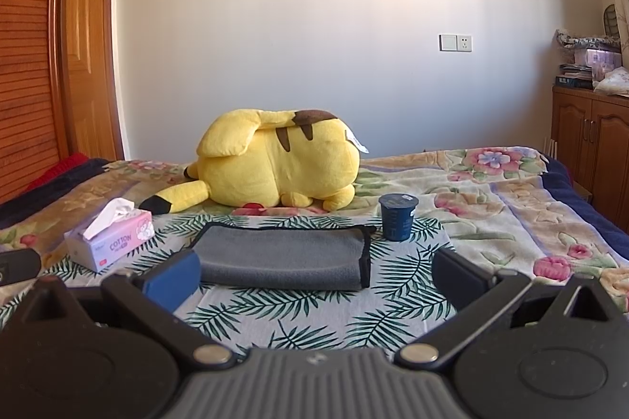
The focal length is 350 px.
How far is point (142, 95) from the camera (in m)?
1.870
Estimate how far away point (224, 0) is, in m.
1.671
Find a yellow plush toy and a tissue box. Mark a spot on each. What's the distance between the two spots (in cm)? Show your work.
Yellow plush toy: at (264, 158), depth ≈ 78.4 cm
Tissue box: at (124, 235), depth ≈ 53.2 cm
Gap across the image ≈ 25.2 cm
Depth gap = 78.4 − 53.2 = 25.2 cm
Distance = √(gap across the image² + depth gap²) = √(25.2² + 25.2²) = 35.6 cm
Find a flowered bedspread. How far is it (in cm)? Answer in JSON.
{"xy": [486, 203], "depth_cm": 73.9}
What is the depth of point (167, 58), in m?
1.792
